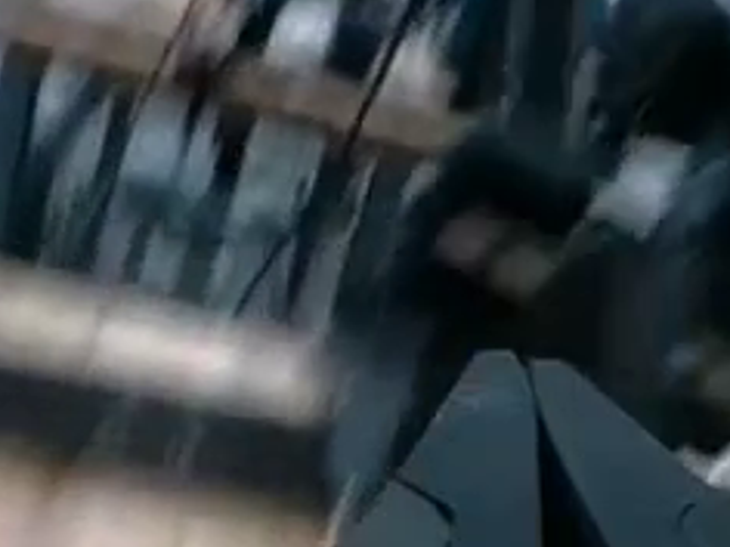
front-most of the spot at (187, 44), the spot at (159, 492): the spot at (159, 492)
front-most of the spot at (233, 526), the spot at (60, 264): the spot at (233, 526)
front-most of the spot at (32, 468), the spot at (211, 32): the spot at (32, 468)
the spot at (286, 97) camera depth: 1.57 m
